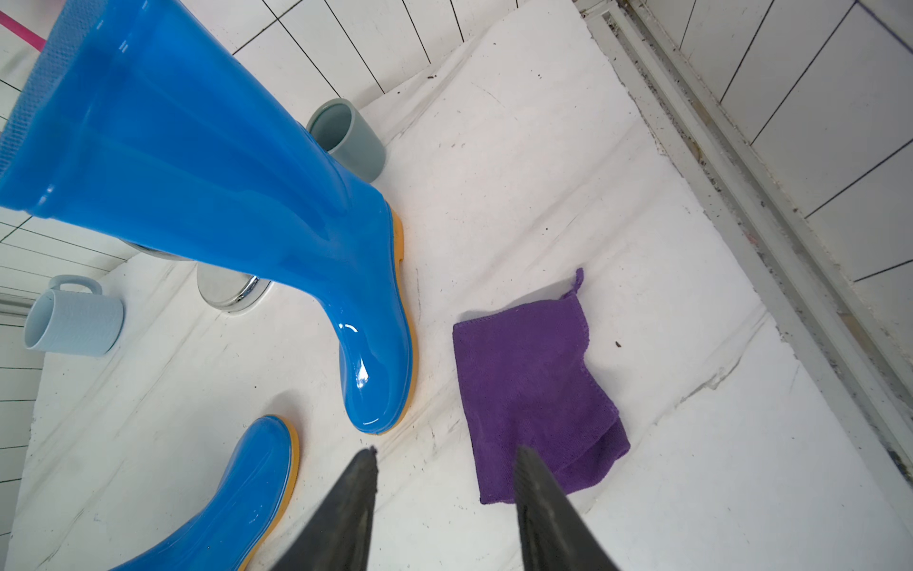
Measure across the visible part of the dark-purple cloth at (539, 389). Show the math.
Physical span ≈ 11.5 cm
Endpoints: (464, 410), (591, 376)
Span in the image = √((591 - 464)² + (410 - 376)²) = 131 px
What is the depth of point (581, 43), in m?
0.37
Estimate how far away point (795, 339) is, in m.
0.24
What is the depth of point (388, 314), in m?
0.32
